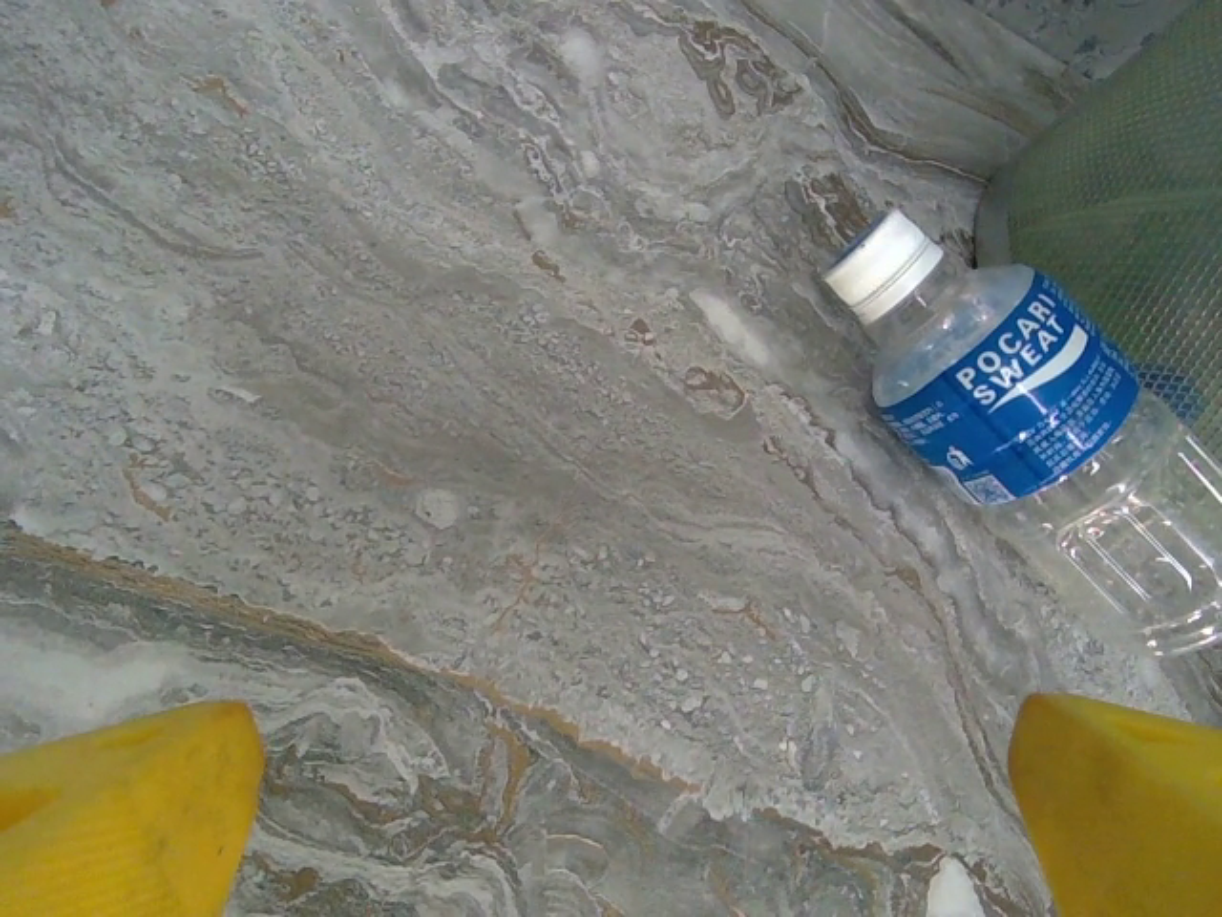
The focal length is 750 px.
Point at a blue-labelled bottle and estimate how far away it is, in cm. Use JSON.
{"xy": [1003, 386], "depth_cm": 20.9}
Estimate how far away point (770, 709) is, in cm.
20.4
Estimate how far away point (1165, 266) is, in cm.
23.4
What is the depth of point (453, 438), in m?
0.193
